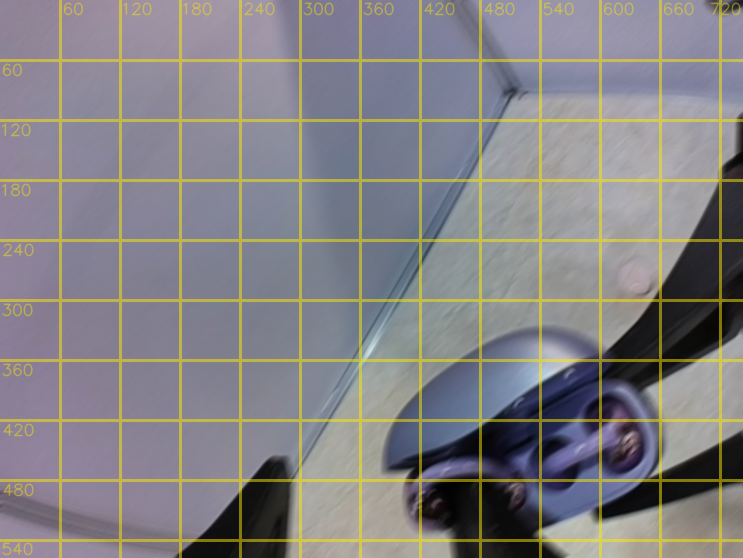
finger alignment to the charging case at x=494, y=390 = right by 26 mm, then up by 32 mm
